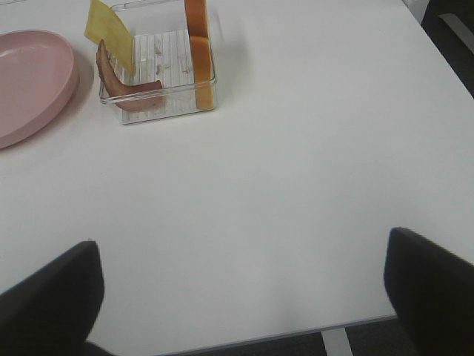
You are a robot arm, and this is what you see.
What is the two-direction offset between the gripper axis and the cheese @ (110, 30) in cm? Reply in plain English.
15 cm left and 6 cm up in the tool frame.

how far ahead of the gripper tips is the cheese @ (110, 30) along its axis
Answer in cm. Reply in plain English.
Looks like 41 cm.

